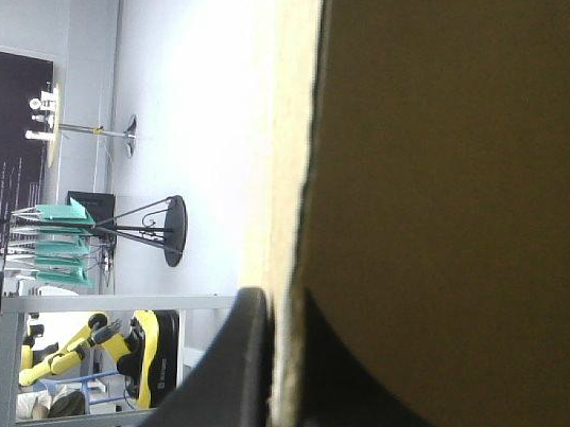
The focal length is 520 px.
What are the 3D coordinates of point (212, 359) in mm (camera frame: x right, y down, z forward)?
(-12, 24, 87)

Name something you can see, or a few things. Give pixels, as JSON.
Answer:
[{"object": "thin brown board", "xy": [466, 173]}]

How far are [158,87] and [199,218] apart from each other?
1.545 meters

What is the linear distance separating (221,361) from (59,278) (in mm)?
3580

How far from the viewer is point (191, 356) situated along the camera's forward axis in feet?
9.119

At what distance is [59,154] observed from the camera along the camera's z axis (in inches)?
192.38

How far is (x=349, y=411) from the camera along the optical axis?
0.072 meters

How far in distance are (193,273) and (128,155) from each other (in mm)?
2068

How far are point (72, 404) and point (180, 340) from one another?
46.14 inches

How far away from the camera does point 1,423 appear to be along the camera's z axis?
4.875ft

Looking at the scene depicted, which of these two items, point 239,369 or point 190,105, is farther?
point 190,105

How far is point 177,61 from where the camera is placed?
149.22 inches

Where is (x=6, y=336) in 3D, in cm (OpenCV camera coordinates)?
(-78.8, 34.8, 149.8)

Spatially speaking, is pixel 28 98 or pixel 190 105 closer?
pixel 190 105

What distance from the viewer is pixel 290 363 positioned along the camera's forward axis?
0.281ft

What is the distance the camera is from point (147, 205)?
3990 mm

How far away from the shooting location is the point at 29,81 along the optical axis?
4.716 meters

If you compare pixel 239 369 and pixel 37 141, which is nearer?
pixel 239 369
